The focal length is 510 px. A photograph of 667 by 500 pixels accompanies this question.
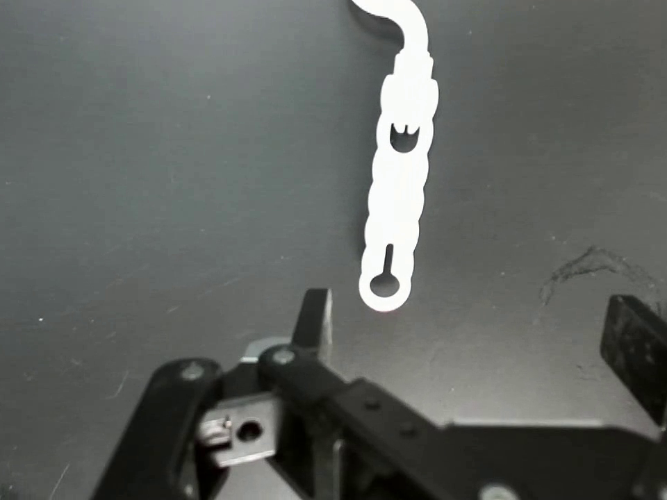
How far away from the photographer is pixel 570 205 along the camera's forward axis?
8.35 inches

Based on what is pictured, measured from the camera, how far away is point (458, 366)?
231mm

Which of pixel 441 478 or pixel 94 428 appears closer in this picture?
pixel 441 478

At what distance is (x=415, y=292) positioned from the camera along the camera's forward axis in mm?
225

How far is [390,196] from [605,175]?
0.304 feet

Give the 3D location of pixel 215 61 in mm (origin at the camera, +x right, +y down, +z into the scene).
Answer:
(-47, -76, 210)

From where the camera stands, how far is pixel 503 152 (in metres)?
0.210

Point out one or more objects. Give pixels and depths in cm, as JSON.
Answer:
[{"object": "white-handled brush", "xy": [398, 184], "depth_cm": 20.7}, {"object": "dark desk", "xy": [135, 173], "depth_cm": 22.2}]

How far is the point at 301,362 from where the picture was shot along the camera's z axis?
0.376 feet

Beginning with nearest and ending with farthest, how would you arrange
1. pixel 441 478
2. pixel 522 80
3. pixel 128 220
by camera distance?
pixel 441 478
pixel 522 80
pixel 128 220

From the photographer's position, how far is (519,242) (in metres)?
0.217

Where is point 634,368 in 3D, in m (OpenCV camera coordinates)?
(0.084, 0.033, 0.136)

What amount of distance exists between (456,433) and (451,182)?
5.78 inches

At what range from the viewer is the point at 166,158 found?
0.722ft

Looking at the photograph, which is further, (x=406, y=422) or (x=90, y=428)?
(x=90, y=428)

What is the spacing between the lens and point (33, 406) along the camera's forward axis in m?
0.249

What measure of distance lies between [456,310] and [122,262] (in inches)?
5.85
